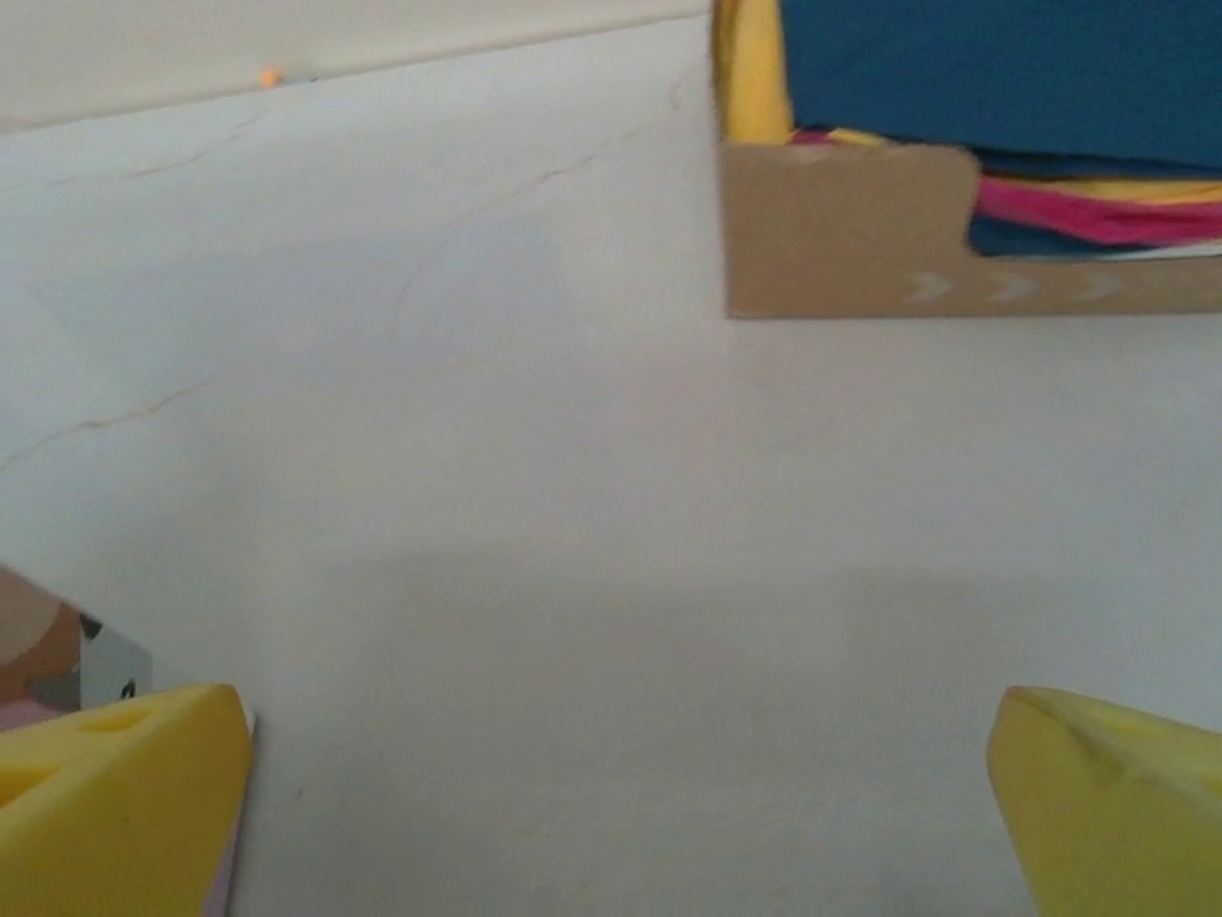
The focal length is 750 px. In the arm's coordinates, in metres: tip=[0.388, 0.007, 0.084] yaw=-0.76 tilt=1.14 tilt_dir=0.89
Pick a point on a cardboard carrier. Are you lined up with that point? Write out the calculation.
Cardboard carrier: pixel (837, 230)
Going straight down, the gripper lands at: (670, 840)
Gap right in the picture ≈ 0.054 m
Gap up in the picture ≈ 0.139 m
Picture right, in the arm's axes = (cos(yaw), sin(yaw)) = (cos(-0.76), sin(-0.76)) = (0.725, -0.689)
Picture up, in the arm's axes = (-sin(yaw), cos(yaw)) = (0.689, 0.725)
Move = gap right × picture right + gap up × picture up = 0.054 × (0.725, -0.689) + 0.139 × (0.689, 0.725) = (0.135, 0.064) m
New position = tip + move = (0.388, 0.007) + (0.135, 0.064) = (0.523, 0.071) m
Length of the move = √(0.135² + 0.064²) = 0.149 m
Lined up (within 0.02 m)? 0.149 ≥ 0.02, so no
